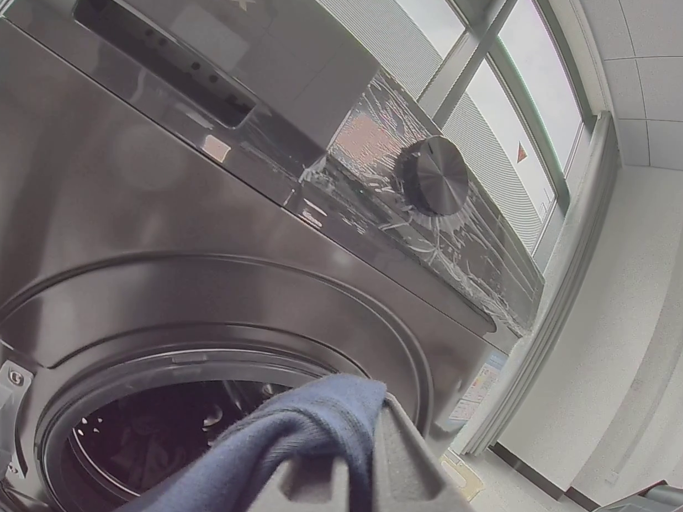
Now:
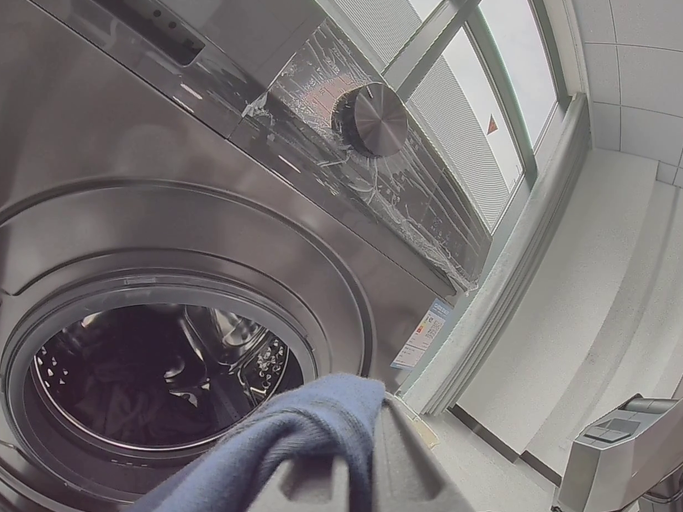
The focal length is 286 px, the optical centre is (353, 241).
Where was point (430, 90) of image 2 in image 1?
[457, 125]
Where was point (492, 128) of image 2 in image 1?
[521, 156]
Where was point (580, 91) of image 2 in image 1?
[604, 109]
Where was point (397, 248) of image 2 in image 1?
[456, 305]
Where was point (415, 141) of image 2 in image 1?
[472, 192]
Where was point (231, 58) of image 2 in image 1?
[282, 116]
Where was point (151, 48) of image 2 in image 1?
[194, 107]
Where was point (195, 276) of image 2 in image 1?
[249, 351]
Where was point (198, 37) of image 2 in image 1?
[246, 94]
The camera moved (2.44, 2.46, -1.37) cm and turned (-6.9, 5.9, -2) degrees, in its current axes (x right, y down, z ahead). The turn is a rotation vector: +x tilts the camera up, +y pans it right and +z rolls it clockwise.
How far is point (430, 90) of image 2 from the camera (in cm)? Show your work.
Same point in image 1: (457, 125)
Lens distortion: too large to triangulate
Depth ~ 124.1 cm
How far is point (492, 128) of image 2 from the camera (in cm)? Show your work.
Same point in image 1: (521, 156)
Lens distortion: too large to triangulate
Depth ~ 164.8 cm
